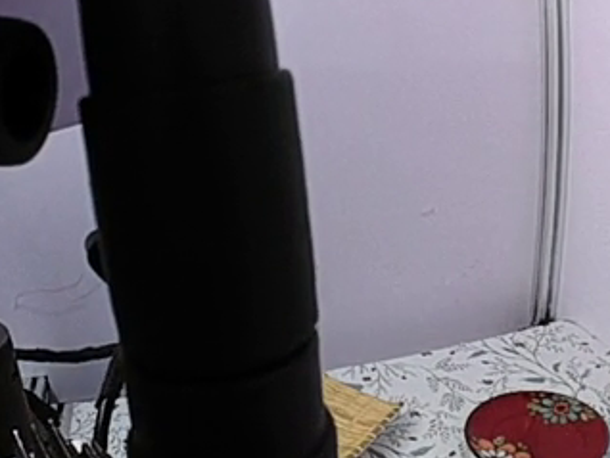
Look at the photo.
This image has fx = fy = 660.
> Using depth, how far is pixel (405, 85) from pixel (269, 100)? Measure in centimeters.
78.2 centimeters
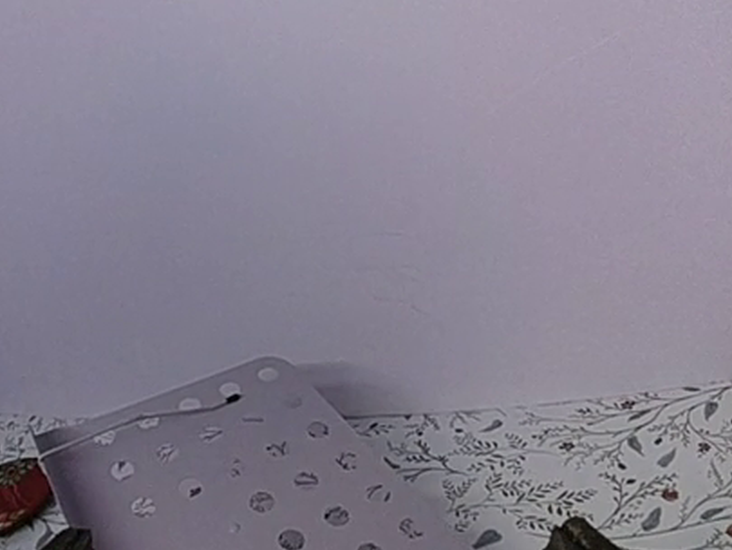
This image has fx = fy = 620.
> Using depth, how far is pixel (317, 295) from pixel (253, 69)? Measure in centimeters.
25.1 centimeters
